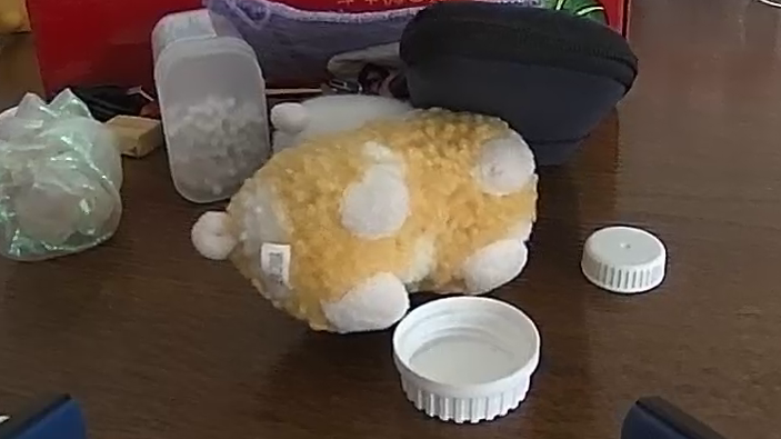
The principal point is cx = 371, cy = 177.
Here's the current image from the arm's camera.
Hey, could you tell me where the plush toy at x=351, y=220 sits relative to the gripper camera? Give me x, y, z in cm, with the axes defined as x right, y down, z forward. (-0.1, 0.3, 22.1)
